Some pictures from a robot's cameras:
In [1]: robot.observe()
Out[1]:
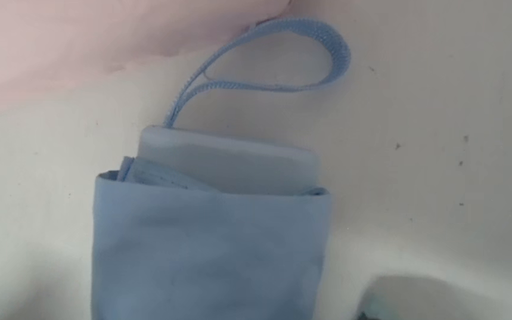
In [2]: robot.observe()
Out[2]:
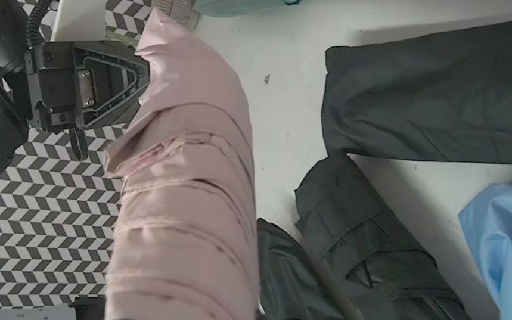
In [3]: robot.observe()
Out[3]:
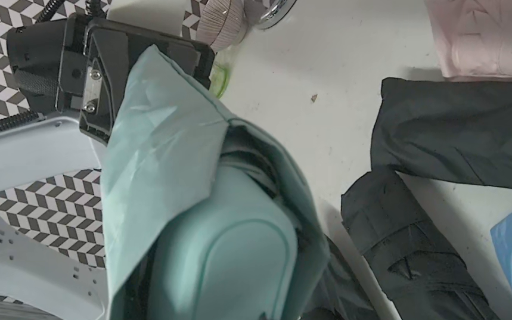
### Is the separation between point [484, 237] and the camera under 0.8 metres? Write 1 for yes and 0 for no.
1

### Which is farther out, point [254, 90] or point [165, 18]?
Farther: point [254, 90]

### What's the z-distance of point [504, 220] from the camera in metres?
Around 0.313 metres.

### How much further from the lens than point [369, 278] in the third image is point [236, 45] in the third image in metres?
My estimate is 0.286 metres.

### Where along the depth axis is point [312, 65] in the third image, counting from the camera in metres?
The depth is 0.515 metres.

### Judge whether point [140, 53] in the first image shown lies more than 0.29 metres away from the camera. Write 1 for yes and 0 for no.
0

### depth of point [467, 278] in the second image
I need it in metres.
It's 0.266 metres away.

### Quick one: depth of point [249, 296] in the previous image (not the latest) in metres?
0.098 metres.

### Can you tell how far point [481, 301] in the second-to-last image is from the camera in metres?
Approximately 0.259 metres.

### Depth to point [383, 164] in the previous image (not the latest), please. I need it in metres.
About 0.313 metres.

